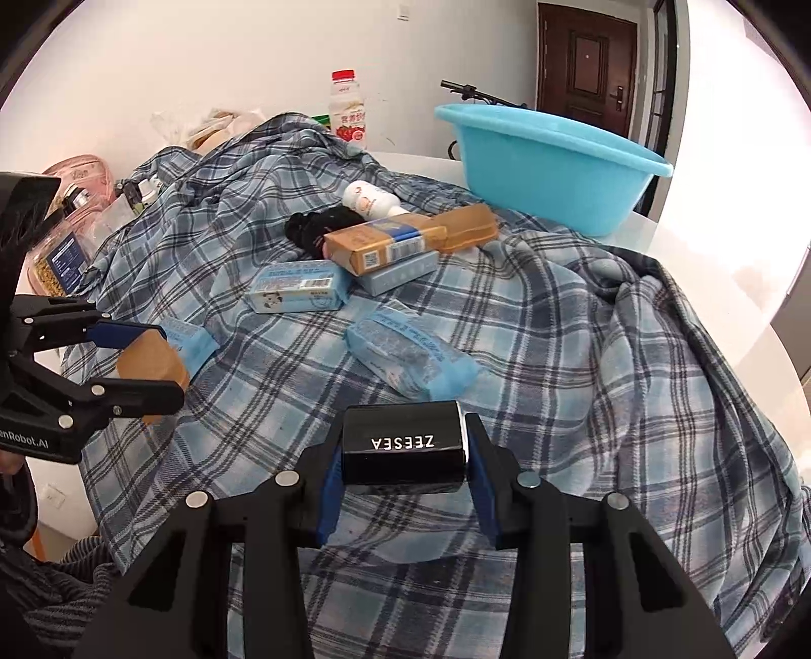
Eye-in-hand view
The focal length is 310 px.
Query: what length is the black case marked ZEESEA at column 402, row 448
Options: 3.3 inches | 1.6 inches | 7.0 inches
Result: 1.6 inches
